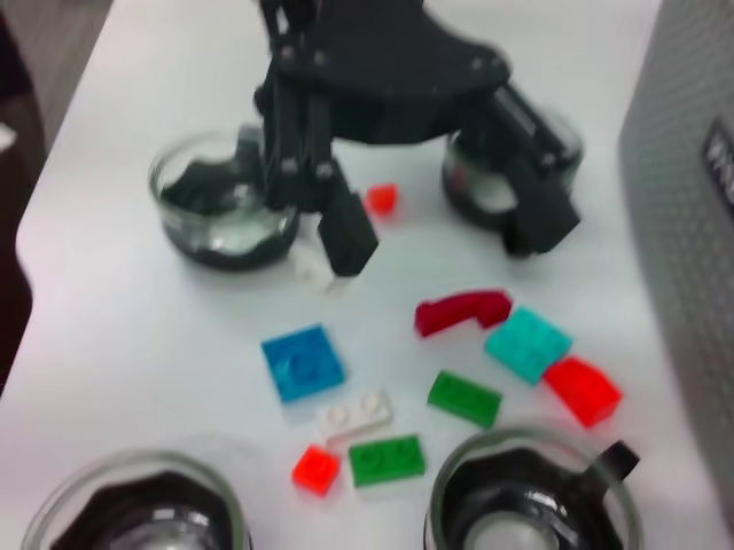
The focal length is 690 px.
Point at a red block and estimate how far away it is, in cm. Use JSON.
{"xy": [592, 398], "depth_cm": 31.7}
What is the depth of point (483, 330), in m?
0.354
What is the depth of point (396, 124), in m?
0.242
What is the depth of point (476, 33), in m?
0.523
